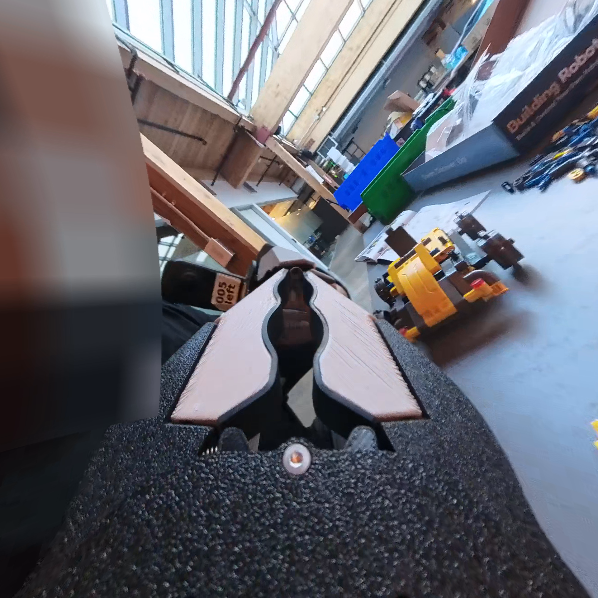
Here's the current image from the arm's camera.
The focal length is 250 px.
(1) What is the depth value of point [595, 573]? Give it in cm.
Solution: 8.1
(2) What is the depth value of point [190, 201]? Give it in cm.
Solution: 108.1
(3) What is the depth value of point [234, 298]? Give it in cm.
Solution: 28.7
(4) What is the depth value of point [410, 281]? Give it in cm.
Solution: 21.5
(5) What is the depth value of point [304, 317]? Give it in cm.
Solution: 25.3
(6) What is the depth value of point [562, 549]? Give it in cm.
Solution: 8.9
